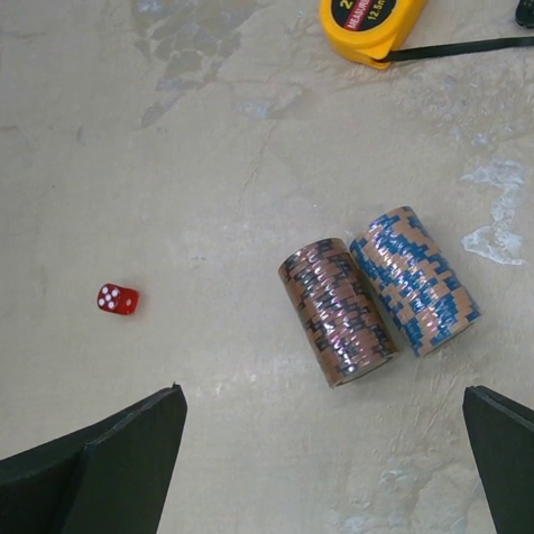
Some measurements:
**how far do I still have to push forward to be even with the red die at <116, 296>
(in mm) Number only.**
133

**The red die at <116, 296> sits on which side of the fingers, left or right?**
left

